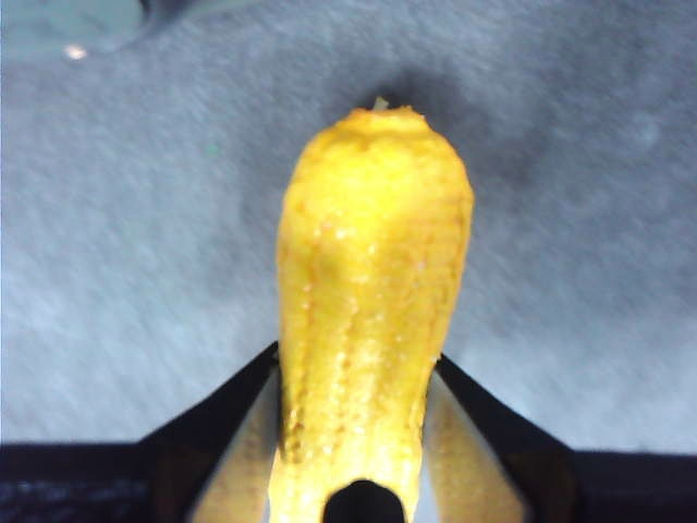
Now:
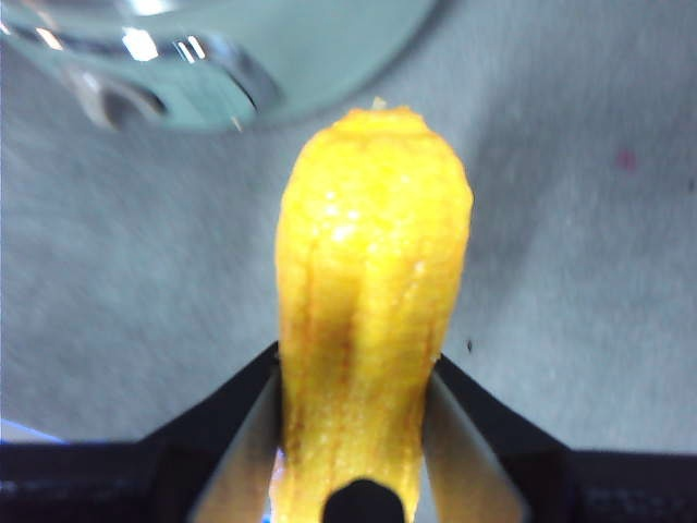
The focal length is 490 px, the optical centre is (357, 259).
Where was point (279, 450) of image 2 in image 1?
moved
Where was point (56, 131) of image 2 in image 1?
out of view
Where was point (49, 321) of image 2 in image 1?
out of view
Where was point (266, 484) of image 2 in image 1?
moved
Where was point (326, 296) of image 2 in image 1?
moved
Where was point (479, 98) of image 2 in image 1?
out of view
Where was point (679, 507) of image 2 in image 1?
on the gripper
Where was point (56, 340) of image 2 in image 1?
out of view
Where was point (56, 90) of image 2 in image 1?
out of view
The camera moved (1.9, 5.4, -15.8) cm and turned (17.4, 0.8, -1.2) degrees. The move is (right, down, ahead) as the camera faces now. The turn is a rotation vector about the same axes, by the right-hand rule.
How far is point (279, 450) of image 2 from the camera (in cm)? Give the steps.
Match in image 1: it moved, so can't triangulate
Estimated depth ~ 11.6 cm
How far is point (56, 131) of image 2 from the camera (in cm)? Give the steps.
Match in image 1: out of view, so can't triangulate
Estimated depth ~ 30.5 cm
